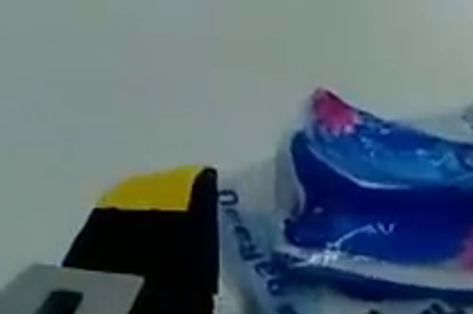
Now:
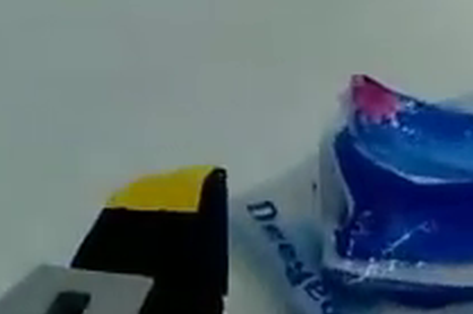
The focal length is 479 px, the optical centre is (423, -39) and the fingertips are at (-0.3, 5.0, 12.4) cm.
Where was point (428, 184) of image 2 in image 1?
[375, 188]
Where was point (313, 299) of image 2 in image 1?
[260, 276]
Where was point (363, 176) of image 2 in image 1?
[316, 176]
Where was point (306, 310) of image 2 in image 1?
[253, 284]
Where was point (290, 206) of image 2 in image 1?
[250, 195]
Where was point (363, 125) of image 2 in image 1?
[322, 134]
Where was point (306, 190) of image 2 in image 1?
[264, 183]
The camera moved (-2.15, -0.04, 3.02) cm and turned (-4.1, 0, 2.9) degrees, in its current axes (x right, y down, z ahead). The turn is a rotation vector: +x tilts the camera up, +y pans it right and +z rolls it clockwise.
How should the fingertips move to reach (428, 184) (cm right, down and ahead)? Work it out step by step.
Same point in image 1: (375, 188)
Lens distortion: too large to triangulate
Estimated depth: about 18.8 cm
Right of the camera: about 0.2 cm
Down from the camera: about 9.5 cm
Offset = (right, down, depth) - fingertips = (0.2, 9.5, 18.8) - (-0.3, 5.0, 12.4) = (0.5, 4.5, 6.4) cm
Between the fingers? no
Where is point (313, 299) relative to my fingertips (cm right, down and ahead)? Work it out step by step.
Same point in image 1: (260, 276)
Lens distortion: noticeable, but triangulation still works here
Without the rotation = (260, 276) rotated by (4.1, 0, -2.9) degrees = (282, 236)
Parallax in y = 236 - 299 = -63 px
Pixels from centre = 236 - (-39) = 275 px
Depth = (focal length * move down - pixels from centre * move ahead) / parallax = (479 * (-0.04) - 275 * 3.02) / (-63) = (-19.16 - 830.5) / (-63) = -849.66 / (-63) = 13.5 cm
Right of the camera: about -3.9 cm
Down from the camera: about 12.0 cm
Offset = (right, down, depth) - fingertips = (-3.9, 12.0, 13.5) - (-0.3, 5.0, 12.4) = (-3.6, 7.0, 1.1) cm
Between the fingers? no
